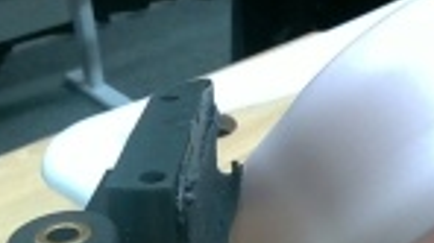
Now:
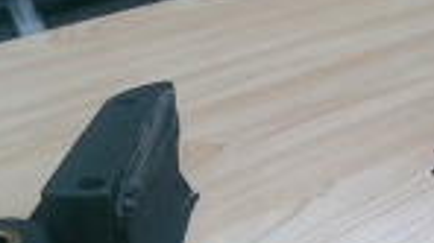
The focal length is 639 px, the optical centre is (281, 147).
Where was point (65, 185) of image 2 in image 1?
on the gripper
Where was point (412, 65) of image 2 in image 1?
hidden
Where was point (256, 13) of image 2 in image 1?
out of view
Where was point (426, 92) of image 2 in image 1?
out of view
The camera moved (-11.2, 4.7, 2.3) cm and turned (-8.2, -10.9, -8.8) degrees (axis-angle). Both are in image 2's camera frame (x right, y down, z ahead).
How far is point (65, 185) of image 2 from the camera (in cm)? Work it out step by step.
Match in image 1: it moves with the camera, so can't triangulate
Estimated depth ≈ 7.9 cm
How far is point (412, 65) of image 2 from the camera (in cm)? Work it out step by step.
Match in image 1: hidden, so can't triangulate
Estimated depth ≈ 44.3 cm
